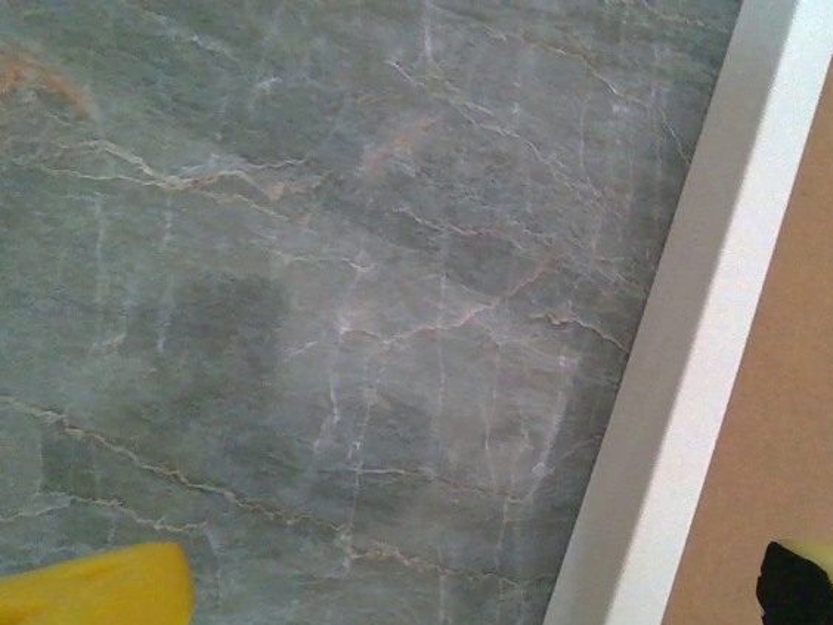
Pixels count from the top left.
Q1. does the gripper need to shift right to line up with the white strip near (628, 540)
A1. yes

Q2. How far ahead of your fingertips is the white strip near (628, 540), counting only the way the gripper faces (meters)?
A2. 0.050

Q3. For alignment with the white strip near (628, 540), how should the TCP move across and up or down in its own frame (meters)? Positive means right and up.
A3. [0.042, -0.040]

